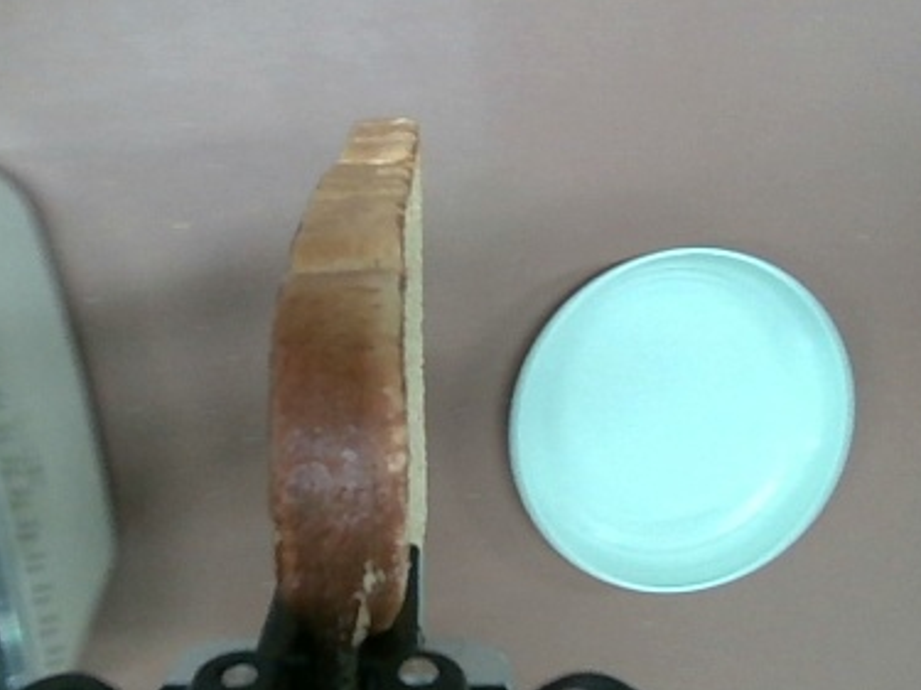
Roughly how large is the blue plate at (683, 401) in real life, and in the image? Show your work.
Real size ≈ 19.9 cm
Edge pixels: (682, 249), (682, 590)
Size in the image = 590 - 249 = 341 px
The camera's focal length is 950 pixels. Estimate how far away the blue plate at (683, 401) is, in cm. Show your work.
Distance = focal length * real size / size in the image = 950 * 19.9 / 341 = 55.4 cm
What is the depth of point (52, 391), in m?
0.437
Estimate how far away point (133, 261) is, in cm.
50.1
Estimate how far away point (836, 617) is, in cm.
58.3
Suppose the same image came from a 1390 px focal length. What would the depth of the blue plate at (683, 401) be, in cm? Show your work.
Distance = focal length * real size / size in the image = 1390 * 19.9 / 341 = 81.1 cm
